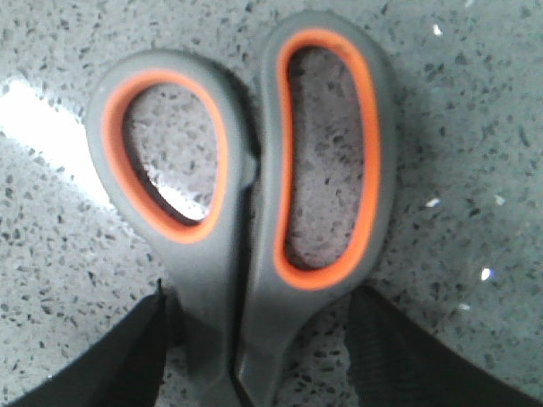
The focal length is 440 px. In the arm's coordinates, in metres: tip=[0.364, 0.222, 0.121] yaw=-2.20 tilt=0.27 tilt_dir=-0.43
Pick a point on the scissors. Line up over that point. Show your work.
Scissors: pixel (245, 318)
Where the gripper would land: (262, 323)
Error right in the image ≈ -0.005 m
Error up in the image ≈ 0.001 m
Image right, in the arm's axes = (cos(yaw), sin(yaw)) = (cos(-2.20), sin(-2.20)) = (-0.589, -0.808)
Image up, in the arm's axes = (-sin(yaw), cos(yaw)) = (0.808, -0.589)
Move = error right × image right + error up × image up = -0.005 × (-0.589, -0.808) + 0.001 × (0.808, -0.589) = (0.004, 0.003) m
New position = tip + move = (0.364, 0.222) + (0.004, 0.003) = (0.368, 0.225) m
Distance to move = √(0.004² + 0.003²) = 0.005 m
Lined up before moving (within 0.02 m)? 0.005 < 0.02, so yes
